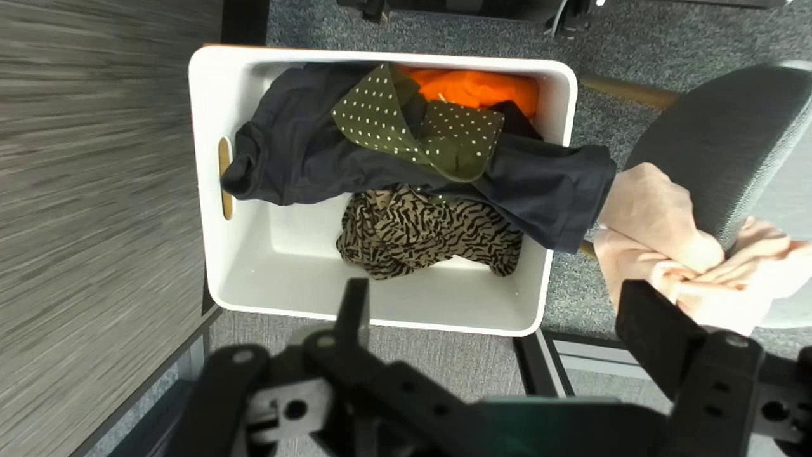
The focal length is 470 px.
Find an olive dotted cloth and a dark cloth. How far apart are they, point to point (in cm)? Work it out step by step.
Olive dotted cloth: at (452, 143), depth ≈ 46.7 cm
Dark cloth: at (545, 181), depth ≈ 46.4 cm
Gap in the image plane ≈ 10.0 cm
Depth gap = 46.7 − 46.4 = 0.3 cm
Total distance = √(gap in the image plane² + depth gap²) = √(10.0² + 0.3²) = 10.0 cm
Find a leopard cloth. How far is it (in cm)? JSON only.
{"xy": [407, 232], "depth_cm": 58.9}
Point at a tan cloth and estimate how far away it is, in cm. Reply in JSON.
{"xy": [652, 248], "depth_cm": 51.1}
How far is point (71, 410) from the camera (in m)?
0.806
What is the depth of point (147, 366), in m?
1.032
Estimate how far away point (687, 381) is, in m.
0.093
